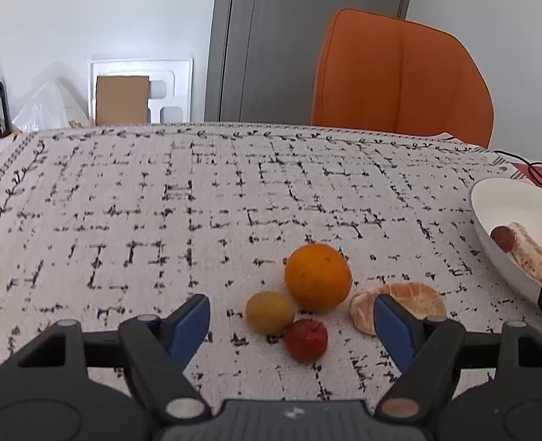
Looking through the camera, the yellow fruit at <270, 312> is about 19.9cm away.
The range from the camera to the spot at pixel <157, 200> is 29.7cm.
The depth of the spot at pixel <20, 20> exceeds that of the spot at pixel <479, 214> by 86.7cm.
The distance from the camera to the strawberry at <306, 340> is 18.9cm.
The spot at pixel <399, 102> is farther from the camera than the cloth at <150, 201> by 45.6cm.
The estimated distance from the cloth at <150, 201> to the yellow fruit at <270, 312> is 15.3cm.
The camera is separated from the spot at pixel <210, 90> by 155.6cm.
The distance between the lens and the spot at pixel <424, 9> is 132.6cm.
